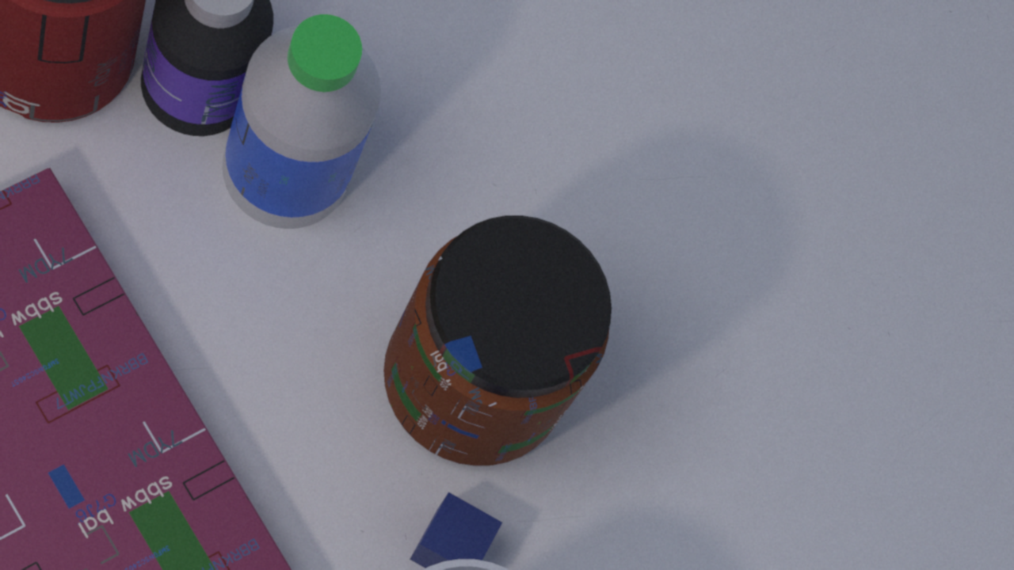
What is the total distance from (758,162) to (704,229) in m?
0.046

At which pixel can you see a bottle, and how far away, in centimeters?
[301,123], 121.8 centimeters

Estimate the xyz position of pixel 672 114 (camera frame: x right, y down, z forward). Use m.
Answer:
(0.080, -0.082, 1.373)

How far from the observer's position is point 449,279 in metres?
1.202

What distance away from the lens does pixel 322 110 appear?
121.4 cm

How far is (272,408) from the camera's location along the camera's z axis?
50.57 inches

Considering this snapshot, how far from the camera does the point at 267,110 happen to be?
4.007 feet

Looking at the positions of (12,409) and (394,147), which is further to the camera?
(394,147)

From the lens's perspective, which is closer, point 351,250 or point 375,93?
point 375,93

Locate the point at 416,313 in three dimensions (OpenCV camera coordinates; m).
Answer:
(-0.038, 0.012, 1.215)

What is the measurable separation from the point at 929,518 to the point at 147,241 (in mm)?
382

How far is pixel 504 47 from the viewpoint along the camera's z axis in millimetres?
1368

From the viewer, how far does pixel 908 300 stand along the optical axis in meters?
1.365

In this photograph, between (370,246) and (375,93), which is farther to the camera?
(370,246)

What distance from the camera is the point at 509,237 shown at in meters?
1.214

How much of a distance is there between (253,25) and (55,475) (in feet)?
0.698

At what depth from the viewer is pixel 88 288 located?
4.119 feet

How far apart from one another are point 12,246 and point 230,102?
119mm
